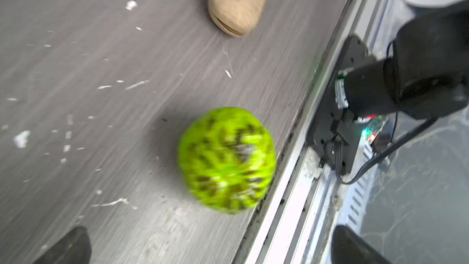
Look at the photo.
Prompt: Depth estimate for the fruit, please. In centimetres, please. Return JSON.
Response: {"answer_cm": 16}

Prompt: Tell me whether the fruit is left or right of the end effector. Return JSON.
Response: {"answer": "right"}

